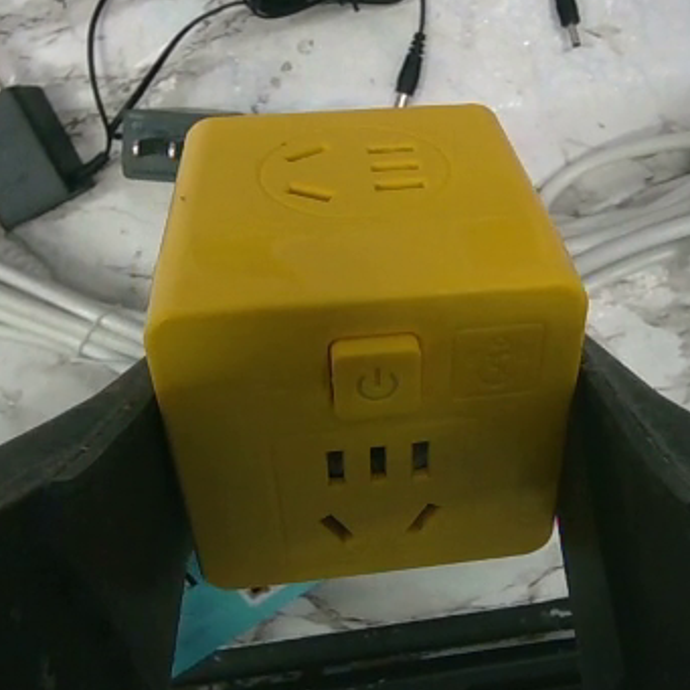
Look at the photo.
- Can I get the width of the yellow cube adapter seen at (367, 328)?
a. 2 in
b. 4 in
- a
- In three-dimensional space, how far apart are the black plug adapter seen at (17, 150) and the yellow cube adapter seen at (367, 328)?
a. 11 in
b. 23 in
c. 5 in
d. 2 in
- a
- How far does the camera sit from the black plug adapter seen at (17, 150)?
a. 7 in
b. 12 in
c. 4 in
- b
- What depth does the camera see the yellow cube adapter seen at (367, 328) at? A rough figure will do.
- 4 in
